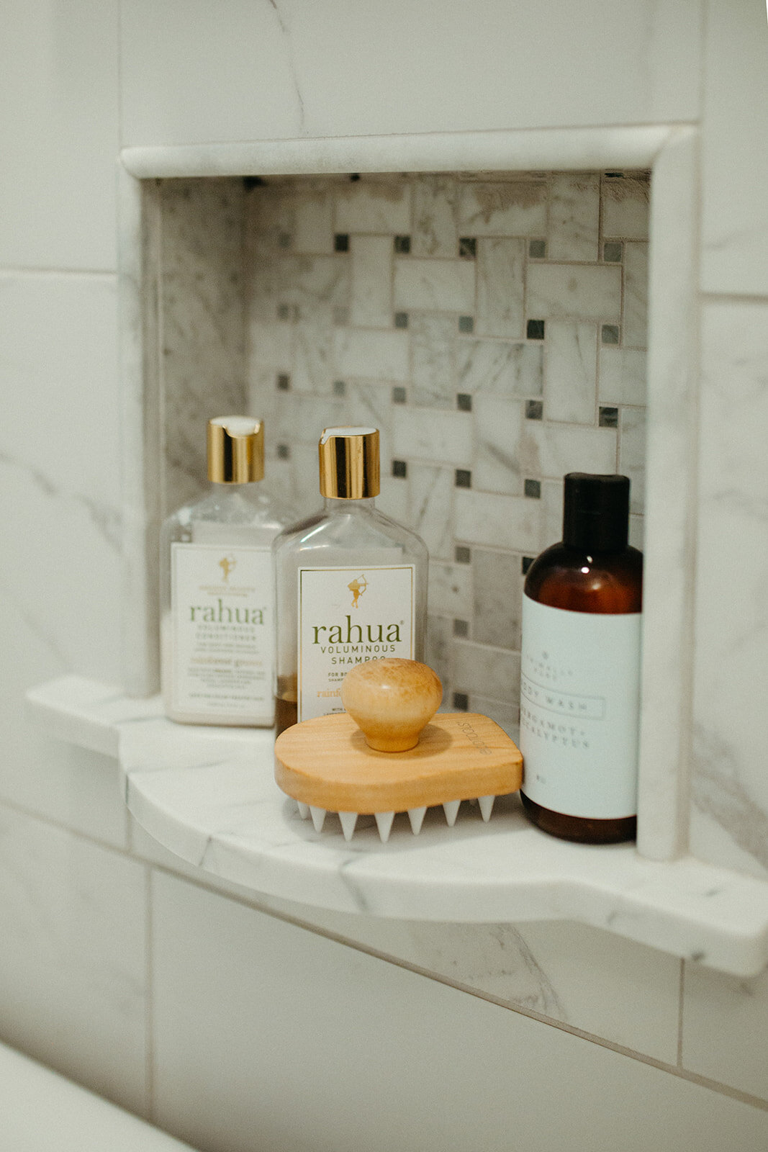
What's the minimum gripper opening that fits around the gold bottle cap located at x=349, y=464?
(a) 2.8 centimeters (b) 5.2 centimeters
a
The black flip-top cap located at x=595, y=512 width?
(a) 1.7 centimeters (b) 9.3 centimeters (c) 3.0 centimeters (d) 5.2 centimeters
c
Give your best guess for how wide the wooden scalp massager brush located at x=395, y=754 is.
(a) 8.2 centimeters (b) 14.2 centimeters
a
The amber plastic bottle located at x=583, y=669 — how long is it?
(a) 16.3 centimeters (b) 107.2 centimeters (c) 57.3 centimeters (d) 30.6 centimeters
a
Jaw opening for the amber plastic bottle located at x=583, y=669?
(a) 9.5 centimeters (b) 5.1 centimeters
b
